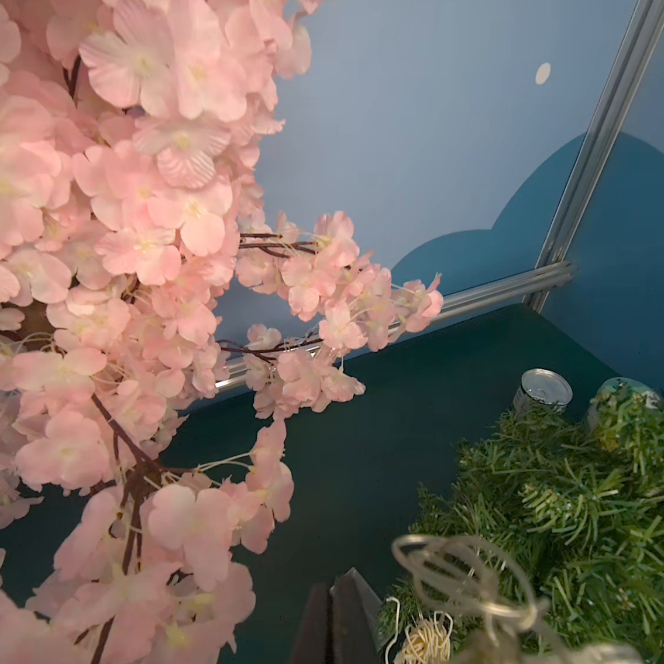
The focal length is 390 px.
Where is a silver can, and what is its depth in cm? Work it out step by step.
Pixel: (544, 386)
Opposite edges: (516, 391), (571, 387)
Size in pixels = √((571 - 516)² + (391 - 387)²) = 55 px
Real size ≈ 8.4 cm
Depth = focal length · real size / size in pixels = 390 · 8.4 / 55 = 59.6 cm
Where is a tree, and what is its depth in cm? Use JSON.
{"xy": [602, 506], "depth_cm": 20.9}
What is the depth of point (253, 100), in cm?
19.1
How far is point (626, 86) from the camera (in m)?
0.60
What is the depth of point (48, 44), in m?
0.18
